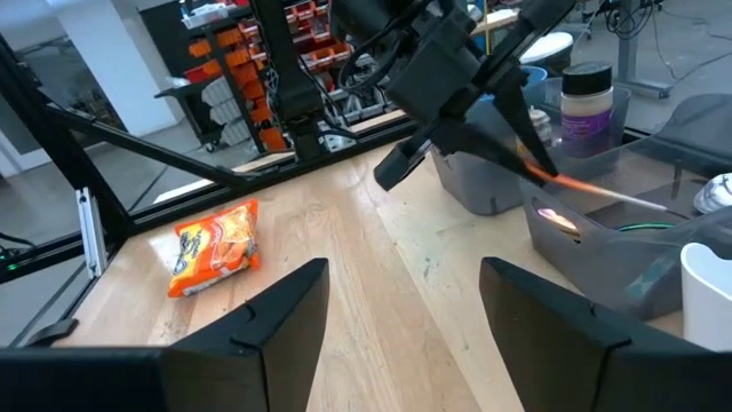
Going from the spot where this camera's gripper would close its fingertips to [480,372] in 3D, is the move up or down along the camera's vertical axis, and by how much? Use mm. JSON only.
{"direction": "down", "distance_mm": 95}

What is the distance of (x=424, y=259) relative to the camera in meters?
0.37

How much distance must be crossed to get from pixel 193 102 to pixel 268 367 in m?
4.27

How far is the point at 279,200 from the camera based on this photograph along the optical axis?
604 mm

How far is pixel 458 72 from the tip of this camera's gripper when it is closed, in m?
0.16

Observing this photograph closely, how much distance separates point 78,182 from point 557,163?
700 millimetres

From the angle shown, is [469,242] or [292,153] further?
[292,153]

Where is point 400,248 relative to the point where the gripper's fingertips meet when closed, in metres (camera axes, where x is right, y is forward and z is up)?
(0.025, 0.289, -0.026)

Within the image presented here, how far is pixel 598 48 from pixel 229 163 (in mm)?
3608

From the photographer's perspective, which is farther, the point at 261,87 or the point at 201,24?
the point at 261,87

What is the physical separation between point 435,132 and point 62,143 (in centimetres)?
60.2

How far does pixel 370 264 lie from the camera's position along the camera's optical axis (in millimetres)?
390

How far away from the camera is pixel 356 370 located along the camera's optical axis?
0.28 m

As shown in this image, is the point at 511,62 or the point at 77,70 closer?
the point at 511,62

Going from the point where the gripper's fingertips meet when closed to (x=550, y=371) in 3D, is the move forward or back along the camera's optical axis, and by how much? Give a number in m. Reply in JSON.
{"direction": "back", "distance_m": 0.037}

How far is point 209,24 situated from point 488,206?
233.4 centimetres

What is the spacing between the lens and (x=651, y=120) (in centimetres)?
218.9

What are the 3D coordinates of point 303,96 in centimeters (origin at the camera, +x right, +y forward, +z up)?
(-10.6, 60.8, 18.3)

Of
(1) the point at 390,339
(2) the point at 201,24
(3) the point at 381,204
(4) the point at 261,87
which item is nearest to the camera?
(1) the point at 390,339

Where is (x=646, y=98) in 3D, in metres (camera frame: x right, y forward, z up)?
(1.856, 2.433, 0.725)

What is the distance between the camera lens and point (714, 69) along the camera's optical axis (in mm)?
2482

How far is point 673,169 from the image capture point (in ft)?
1.22

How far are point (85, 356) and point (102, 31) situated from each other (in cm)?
600.4

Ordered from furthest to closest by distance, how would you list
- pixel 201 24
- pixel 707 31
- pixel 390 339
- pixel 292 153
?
pixel 707 31, pixel 201 24, pixel 292 153, pixel 390 339

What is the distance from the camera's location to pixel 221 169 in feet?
2.10

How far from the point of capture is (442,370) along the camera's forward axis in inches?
10.31

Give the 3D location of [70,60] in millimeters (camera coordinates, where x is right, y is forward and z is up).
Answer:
(-3833, 4697, 1900)
